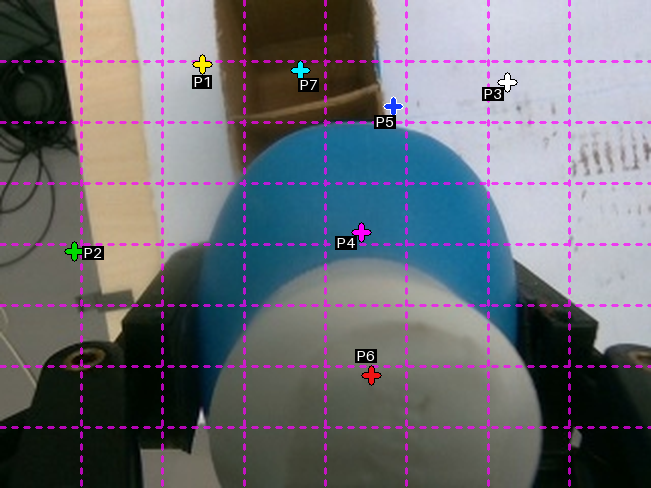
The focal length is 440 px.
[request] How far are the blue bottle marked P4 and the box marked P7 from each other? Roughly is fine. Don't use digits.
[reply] three hundred ninety-six millimetres
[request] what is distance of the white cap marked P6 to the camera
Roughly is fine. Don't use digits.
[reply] fifty-four millimetres
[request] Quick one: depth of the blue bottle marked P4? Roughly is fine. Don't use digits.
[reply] seventy-three millimetres
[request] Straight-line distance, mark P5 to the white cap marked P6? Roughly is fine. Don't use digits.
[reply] four hundred seventeen millimetres
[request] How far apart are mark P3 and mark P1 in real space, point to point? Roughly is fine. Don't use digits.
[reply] three hundred millimetres
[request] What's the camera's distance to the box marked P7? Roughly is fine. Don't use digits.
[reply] four hundred thirty-one millimetres
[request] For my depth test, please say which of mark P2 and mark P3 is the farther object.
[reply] mark P2
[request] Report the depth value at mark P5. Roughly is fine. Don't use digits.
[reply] four hundred thirty-nine millimetres
